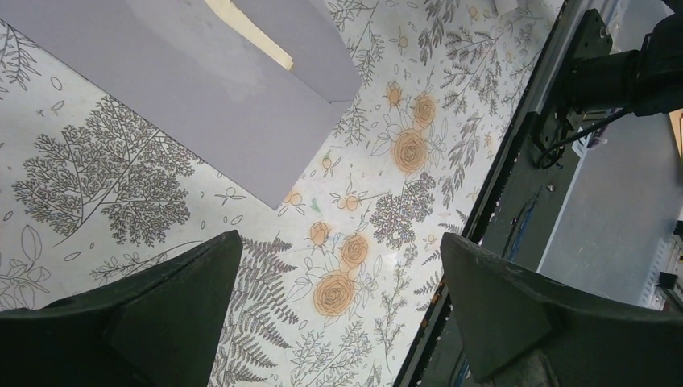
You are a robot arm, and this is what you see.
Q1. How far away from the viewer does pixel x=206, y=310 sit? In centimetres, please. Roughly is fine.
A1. 11 cm

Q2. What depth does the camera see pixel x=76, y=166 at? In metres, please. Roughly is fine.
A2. 0.20 m

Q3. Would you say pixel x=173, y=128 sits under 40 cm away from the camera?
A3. yes

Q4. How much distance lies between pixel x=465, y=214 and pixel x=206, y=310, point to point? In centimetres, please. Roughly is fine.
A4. 31 cm

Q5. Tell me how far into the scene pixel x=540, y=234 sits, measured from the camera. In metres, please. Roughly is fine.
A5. 0.44 m

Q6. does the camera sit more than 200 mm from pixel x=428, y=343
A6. yes

